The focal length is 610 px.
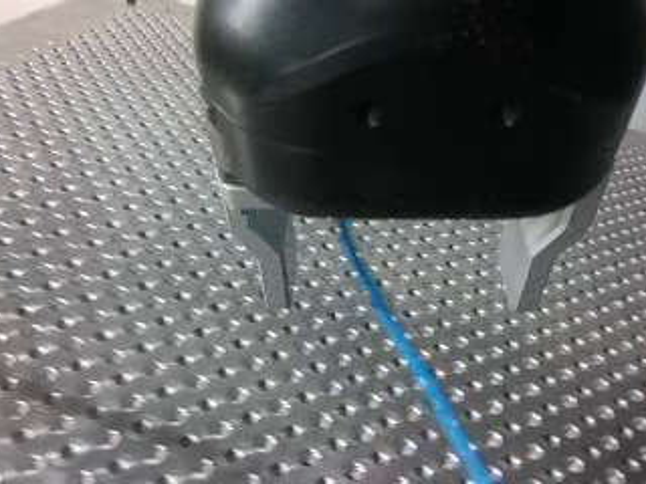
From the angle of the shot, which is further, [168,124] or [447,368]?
[168,124]

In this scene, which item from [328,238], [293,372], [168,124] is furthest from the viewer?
[168,124]

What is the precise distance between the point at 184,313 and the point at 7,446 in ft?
0.326

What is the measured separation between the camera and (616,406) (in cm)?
31.4

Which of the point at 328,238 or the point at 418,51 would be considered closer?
the point at 418,51

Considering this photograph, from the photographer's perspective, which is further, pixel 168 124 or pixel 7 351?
pixel 168 124

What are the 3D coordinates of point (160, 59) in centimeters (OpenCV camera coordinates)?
(-14.4, -16.3, 56.0)

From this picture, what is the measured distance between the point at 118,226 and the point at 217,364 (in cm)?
11.8

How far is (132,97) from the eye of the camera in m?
0.492

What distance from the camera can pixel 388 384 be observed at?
11.74 inches

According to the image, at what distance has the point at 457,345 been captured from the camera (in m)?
0.335

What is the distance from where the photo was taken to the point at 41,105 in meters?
0.456

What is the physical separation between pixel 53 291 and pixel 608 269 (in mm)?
351

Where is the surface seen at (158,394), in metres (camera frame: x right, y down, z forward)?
(-0.072, 0.067, 0.271)

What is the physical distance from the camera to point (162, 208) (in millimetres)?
382

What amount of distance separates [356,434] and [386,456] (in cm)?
1.7

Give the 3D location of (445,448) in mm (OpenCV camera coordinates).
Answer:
(55, 93, 273)

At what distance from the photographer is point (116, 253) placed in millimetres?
341

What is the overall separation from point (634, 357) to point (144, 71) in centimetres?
43.6

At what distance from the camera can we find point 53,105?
460 millimetres

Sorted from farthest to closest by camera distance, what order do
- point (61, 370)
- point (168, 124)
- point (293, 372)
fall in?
1. point (168, 124)
2. point (293, 372)
3. point (61, 370)

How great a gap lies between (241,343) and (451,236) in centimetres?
17.7

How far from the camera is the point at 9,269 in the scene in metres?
0.318
